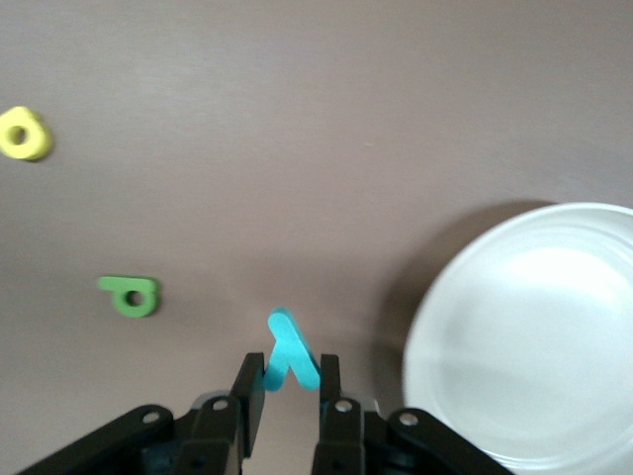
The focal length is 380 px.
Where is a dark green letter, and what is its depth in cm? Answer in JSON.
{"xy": [131, 296], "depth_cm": 23.1}
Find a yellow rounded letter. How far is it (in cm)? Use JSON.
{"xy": [23, 134], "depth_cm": 21.7}
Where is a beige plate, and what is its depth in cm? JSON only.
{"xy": [514, 335], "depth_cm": 24.2}
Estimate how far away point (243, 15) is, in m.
0.213
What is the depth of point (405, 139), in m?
0.227
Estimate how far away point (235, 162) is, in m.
0.225
